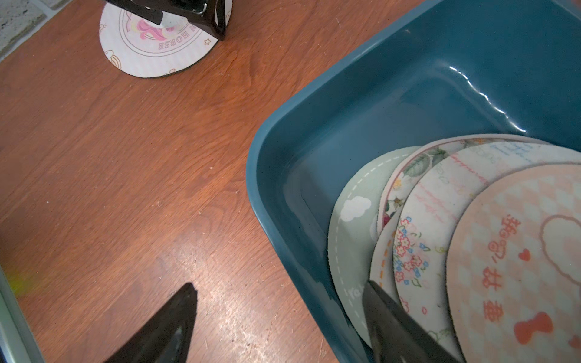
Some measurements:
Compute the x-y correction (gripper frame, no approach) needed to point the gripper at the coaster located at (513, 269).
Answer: 6.0 inches right, 0.9 inches down.
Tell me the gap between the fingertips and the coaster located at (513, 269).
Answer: Around 6.2 inches.
